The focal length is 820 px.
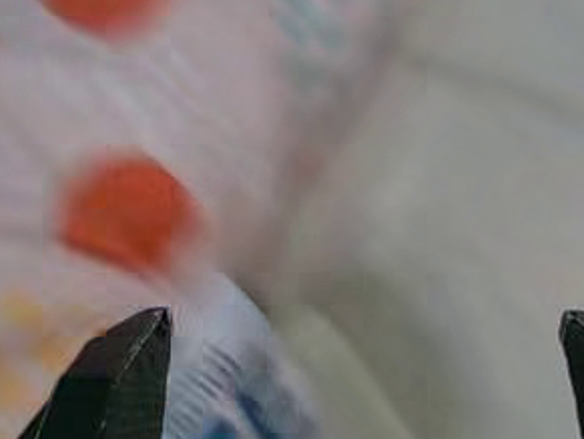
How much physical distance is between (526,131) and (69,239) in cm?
22.4

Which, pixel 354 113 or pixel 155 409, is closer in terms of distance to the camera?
pixel 155 409

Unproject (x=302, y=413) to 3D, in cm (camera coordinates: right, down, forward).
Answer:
(0.4, 8.2, 34.0)

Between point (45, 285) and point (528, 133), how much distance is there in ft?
0.781

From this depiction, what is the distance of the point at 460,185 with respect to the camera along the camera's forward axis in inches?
15.61

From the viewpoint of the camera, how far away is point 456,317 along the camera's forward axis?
357 millimetres

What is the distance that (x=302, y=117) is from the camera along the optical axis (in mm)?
387

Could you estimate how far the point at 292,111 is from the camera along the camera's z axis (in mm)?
383

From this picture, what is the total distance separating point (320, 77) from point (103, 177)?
12.0 centimetres

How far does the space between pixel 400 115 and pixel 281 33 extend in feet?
0.289

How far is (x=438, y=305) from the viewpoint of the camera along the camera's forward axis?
0.363 meters

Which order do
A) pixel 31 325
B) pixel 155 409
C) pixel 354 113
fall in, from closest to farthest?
pixel 155 409, pixel 31 325, pixel 354 113

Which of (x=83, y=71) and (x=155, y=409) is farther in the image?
(x=83, y=71)

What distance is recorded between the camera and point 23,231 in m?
0.322

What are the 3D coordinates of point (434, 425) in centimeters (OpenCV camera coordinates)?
(5.9, 8.5, 33.3)

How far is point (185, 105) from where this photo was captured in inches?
14.07

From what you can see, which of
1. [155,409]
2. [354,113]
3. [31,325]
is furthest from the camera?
[354,113]

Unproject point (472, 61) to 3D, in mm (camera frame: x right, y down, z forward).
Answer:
(98, -86, 439)

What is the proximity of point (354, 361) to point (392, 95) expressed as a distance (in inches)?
6.12

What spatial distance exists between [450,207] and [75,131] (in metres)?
0.178

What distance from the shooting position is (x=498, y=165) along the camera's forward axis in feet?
1.296

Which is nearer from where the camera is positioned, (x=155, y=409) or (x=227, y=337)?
(x=155, y=409)

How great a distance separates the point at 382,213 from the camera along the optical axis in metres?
0.406
